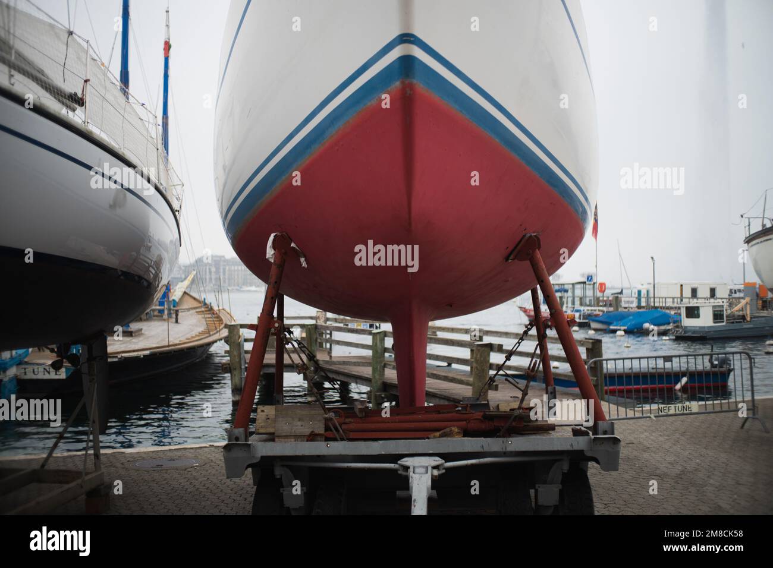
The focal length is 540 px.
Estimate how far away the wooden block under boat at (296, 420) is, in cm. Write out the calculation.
Opposite edges: (275, 422), (325, 422)
Physical span ≈ 30.1 cm
Span in the image = 325 − 275 = 50 px
Depth = focal length × physical span / span in the image = 540 × 30.1 / 50 = 325.1 cm
